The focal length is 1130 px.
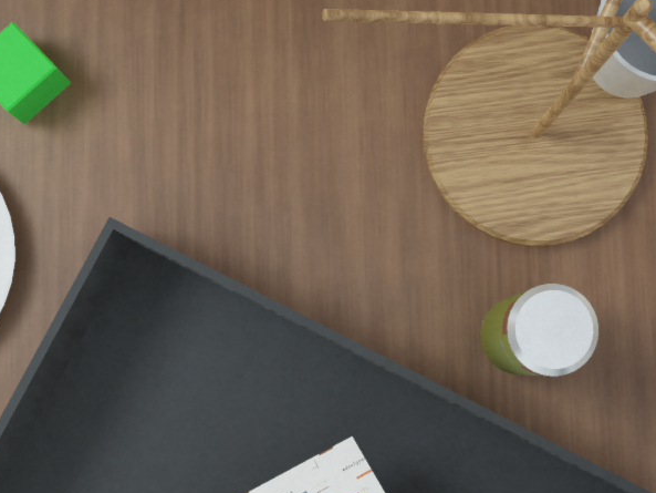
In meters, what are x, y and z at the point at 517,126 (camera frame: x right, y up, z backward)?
(0.131, 0.083, -0.777)

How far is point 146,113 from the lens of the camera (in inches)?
31.28

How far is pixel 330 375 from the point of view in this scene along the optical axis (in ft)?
2.530

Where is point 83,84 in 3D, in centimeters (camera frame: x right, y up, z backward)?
(-17.0, 11.2, -79.7)

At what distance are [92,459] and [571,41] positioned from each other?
434 millimetres

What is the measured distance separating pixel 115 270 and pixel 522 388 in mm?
288

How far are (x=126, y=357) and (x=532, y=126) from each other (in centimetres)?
31.9

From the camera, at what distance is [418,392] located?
769mm

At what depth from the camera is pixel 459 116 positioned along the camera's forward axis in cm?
77.8

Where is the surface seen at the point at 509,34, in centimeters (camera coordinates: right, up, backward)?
(12.7, 14.8, -78.4)

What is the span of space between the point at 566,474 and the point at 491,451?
0.176ft

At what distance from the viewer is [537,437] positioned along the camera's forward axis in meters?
0.694

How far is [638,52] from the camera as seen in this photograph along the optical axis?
0.763 m

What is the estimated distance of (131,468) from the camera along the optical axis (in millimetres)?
766

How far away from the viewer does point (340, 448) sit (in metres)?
0.698

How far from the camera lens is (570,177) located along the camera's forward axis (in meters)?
0.773
